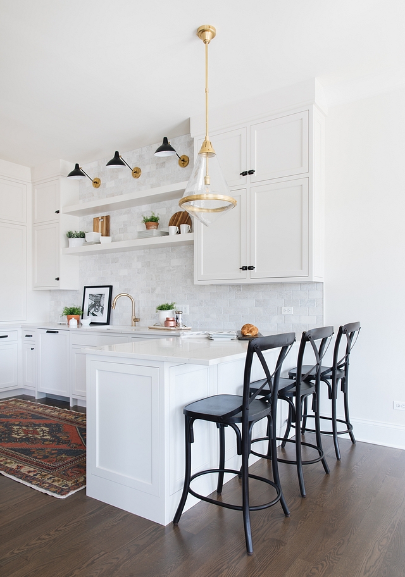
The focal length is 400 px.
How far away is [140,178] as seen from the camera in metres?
4.83

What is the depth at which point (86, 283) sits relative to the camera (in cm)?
539

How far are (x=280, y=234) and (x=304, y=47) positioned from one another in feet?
4.56

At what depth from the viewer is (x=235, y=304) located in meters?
4.02

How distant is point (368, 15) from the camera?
259cm

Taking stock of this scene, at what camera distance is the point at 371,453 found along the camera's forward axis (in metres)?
3.05

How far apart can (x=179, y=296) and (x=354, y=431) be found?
218cm

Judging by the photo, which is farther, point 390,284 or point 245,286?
point 245,286

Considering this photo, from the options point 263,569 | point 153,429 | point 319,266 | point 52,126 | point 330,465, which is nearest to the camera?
point 263,569

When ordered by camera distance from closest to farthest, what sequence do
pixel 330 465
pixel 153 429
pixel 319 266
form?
1. pixel 153 429
2. pixel 330 465
3. pixel 319 266

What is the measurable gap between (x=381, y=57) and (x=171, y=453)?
3.18m

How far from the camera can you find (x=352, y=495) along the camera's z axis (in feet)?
7.83

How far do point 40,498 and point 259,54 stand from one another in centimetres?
338

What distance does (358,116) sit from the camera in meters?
3.45

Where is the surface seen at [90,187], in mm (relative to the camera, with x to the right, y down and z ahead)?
(-1494, -1342, 5367)

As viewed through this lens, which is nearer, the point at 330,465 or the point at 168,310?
the point at 330,465

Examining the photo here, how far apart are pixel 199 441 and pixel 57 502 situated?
906mm

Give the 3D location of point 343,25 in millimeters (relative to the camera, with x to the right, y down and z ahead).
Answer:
(939, -1753, 2691)

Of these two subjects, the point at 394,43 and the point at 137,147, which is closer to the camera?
the point at 394,43

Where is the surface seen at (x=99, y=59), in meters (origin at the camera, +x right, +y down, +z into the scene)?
(-0.79, -1.74, 3.06)

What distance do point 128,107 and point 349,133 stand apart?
2.04 meters

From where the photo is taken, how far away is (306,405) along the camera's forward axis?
10.8 feet

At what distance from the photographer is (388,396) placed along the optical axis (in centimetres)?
326
